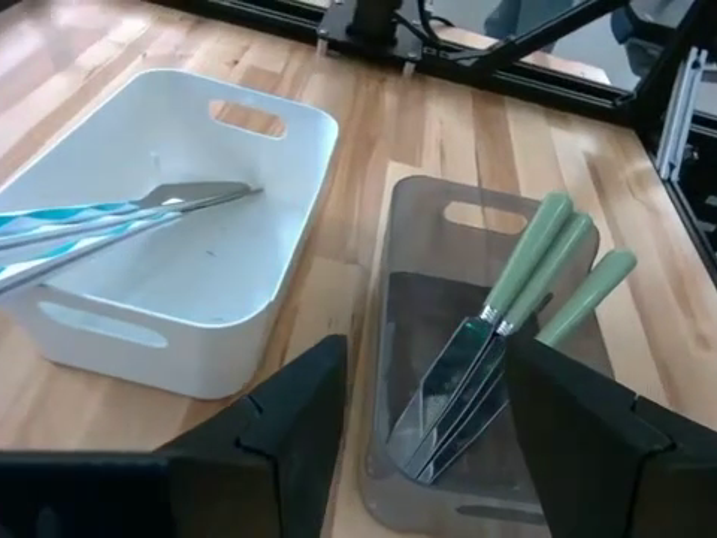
pixel (604,35) distance from viewpoint:
97.4 inches.
further back: pixel (247,402) or pixel (117,195):
Pixel (117,195).
more distant: pixel (208,362) or pixel (247,139):
Pixel (247,139).
distant one of pixel (175,304), pixel (32,139):
Pixel (32,139).
dist pixel (604,35) to pixel (247,139):
109.0 inches.
